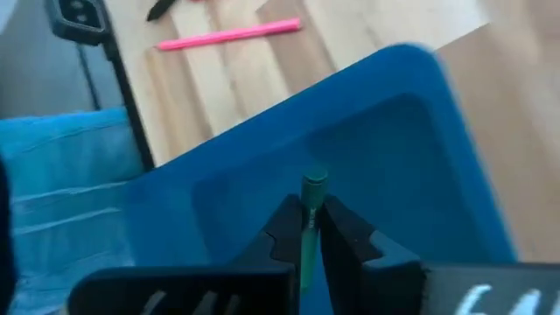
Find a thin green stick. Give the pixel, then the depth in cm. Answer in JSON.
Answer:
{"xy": [311, 210], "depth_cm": 9.7}

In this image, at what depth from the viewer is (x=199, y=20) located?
0.267 meters

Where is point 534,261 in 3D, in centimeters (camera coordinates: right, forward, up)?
(14.0, 15.8, -5.8)

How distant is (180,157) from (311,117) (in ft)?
0.313

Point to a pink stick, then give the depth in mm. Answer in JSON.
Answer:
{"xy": [229, 34], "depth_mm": 248}

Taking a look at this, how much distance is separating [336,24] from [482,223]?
16.1 centimetres

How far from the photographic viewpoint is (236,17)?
0.803 ft

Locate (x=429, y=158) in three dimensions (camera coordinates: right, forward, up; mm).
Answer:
(92, 180, 0)

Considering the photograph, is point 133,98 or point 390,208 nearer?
point 390,208

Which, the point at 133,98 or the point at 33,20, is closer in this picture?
the point at 133,98

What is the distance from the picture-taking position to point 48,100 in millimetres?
2253

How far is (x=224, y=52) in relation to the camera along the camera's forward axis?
0.254 metres

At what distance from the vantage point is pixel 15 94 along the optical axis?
8.446 ft

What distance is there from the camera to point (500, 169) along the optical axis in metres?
0.162

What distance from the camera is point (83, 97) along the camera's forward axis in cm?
196.7

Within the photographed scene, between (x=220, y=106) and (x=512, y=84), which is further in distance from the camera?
(x=220, y=106)

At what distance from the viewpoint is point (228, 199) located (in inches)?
10.41

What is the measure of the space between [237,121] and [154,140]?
12.0 centimetres

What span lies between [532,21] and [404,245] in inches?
5.80
